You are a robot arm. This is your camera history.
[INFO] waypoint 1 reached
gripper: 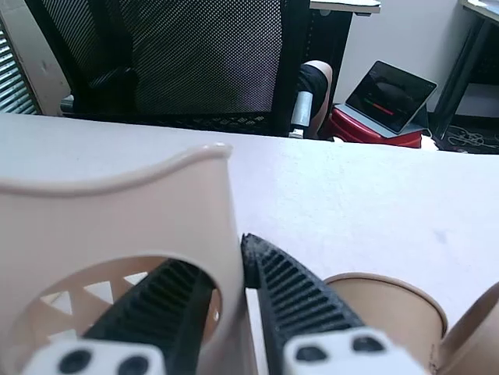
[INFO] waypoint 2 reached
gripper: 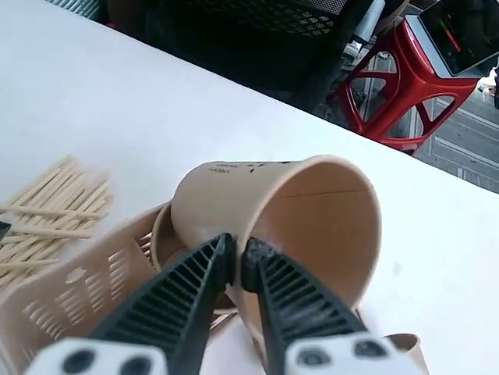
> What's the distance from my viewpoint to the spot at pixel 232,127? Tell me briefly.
Around 40.7cm.
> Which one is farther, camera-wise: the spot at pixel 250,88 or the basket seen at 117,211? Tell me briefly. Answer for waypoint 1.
The spot at pixel 250,88, I'd say.
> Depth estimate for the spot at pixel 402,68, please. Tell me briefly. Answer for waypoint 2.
I'd say 101.3cm.
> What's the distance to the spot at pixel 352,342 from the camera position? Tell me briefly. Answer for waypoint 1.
Roughly 7.7cm.
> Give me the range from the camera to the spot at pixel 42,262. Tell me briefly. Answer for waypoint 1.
That's 9.4cm.
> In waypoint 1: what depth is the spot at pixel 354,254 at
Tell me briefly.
Roughly 29.2cm.
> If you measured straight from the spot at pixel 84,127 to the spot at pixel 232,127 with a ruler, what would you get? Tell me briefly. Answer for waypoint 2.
Roughly 15.5cm in a straight line.
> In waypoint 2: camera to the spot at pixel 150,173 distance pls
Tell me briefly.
It's about 36.0cm away.
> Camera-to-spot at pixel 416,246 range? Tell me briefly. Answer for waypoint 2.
Close to 40.8cm.
